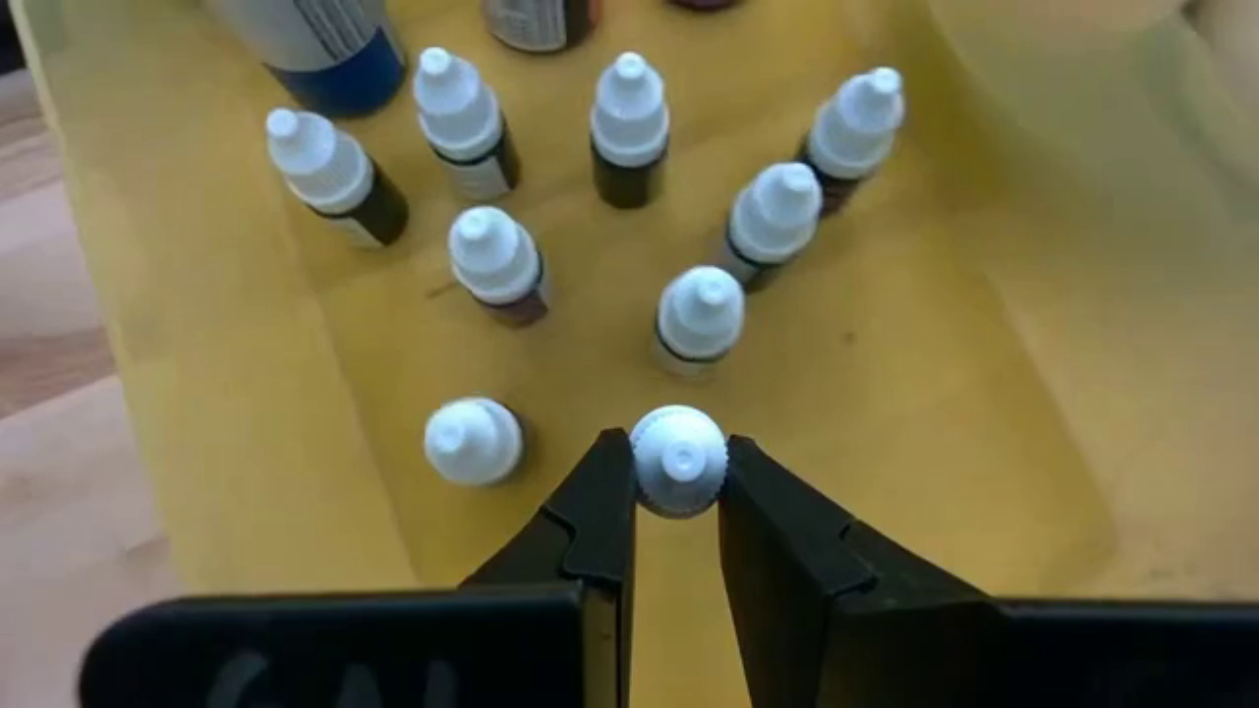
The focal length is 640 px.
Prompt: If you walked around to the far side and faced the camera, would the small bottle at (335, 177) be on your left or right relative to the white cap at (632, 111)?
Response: right

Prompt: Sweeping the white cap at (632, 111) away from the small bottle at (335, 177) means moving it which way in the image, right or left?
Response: right

